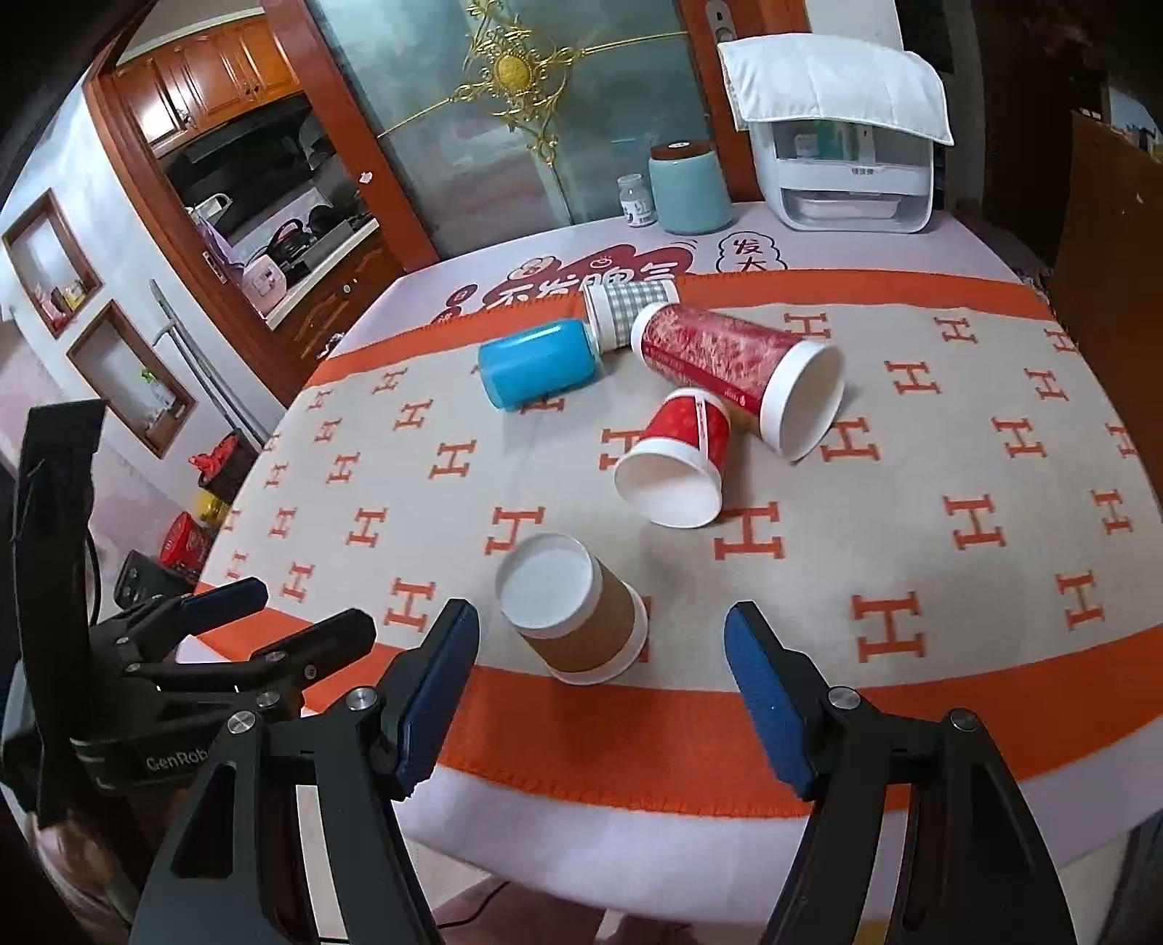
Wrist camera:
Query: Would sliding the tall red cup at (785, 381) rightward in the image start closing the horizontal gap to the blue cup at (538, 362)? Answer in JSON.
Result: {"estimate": "no"}
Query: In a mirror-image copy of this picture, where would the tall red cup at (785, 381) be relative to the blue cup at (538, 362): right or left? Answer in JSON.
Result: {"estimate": "left"}
